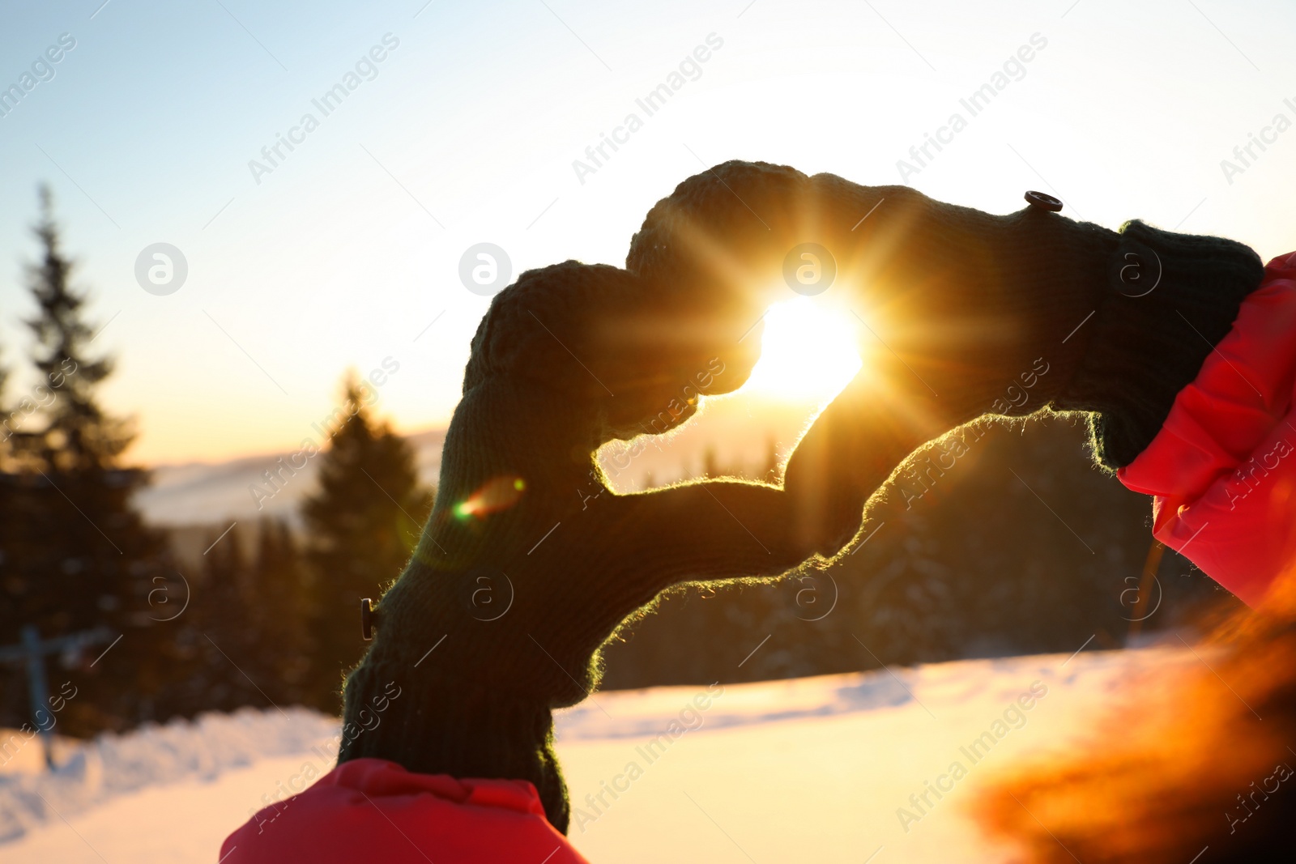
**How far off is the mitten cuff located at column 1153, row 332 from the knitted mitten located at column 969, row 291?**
approximately 6.4 centimetres

